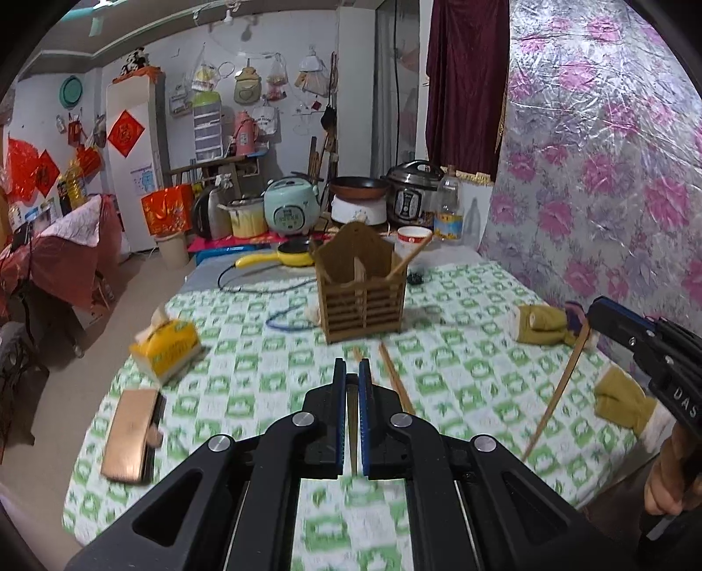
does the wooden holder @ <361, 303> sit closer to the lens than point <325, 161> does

Yes.

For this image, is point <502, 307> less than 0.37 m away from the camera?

No.

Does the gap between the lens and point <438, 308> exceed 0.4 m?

Yes.

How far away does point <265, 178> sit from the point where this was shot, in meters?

About 2.259 m.

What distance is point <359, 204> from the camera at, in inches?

About 38.2 in.

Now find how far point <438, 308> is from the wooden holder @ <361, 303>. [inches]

About 8.0 in.

